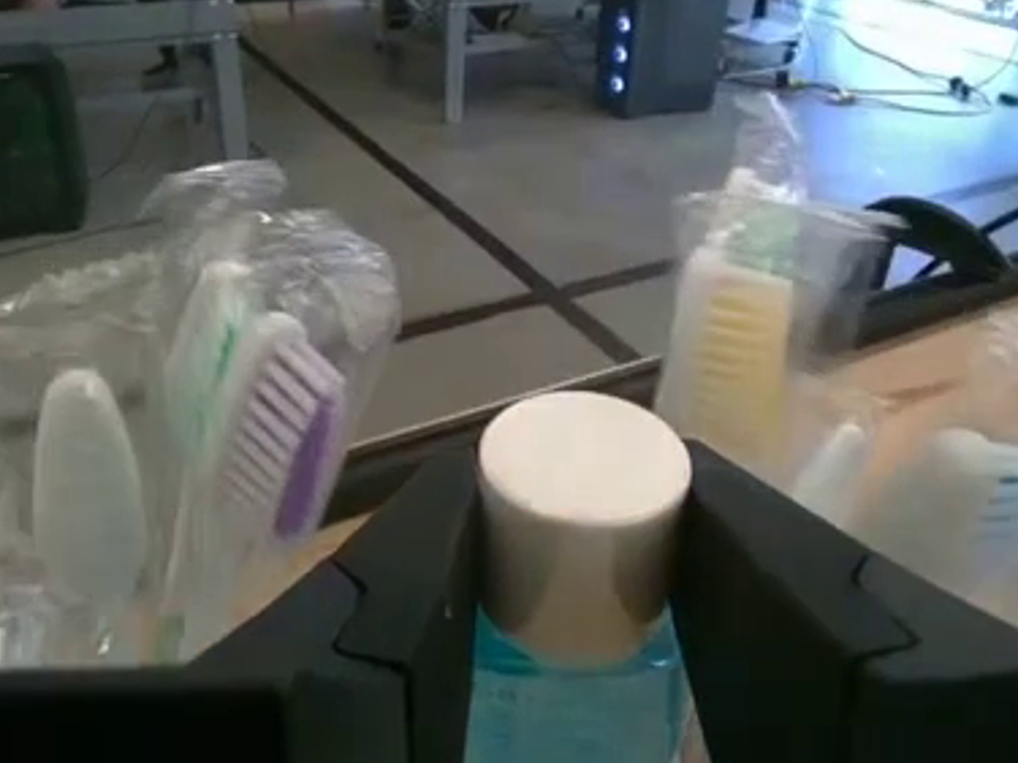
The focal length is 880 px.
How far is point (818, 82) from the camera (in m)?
4.101
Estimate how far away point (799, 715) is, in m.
0.067
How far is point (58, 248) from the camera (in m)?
2.536
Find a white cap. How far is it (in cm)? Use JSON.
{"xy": [582, 460], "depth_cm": 9.3}
